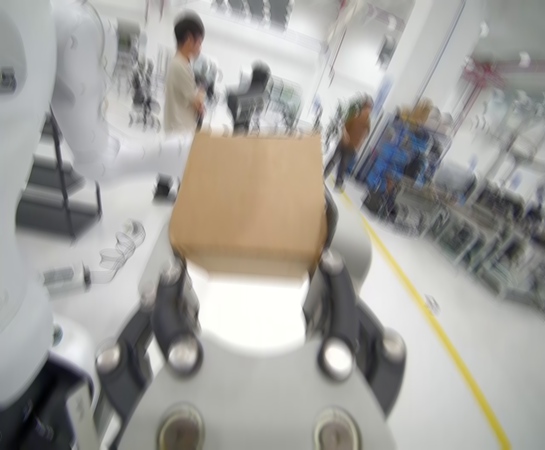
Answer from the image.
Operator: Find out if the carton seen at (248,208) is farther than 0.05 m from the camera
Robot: yes
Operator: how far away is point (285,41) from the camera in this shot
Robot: around 5.63 m
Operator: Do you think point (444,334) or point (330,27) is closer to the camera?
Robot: point (444,334)
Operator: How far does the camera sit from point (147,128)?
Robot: around 4.24 m
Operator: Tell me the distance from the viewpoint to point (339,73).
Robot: around 5.93 m
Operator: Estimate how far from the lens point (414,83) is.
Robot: around 3.79 m
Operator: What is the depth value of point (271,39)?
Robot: around 5.55 m
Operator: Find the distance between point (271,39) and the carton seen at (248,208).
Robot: around 7.45 m
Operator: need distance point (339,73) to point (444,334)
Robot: around 6.92 m
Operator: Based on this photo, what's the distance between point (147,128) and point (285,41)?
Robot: around 4.67 m
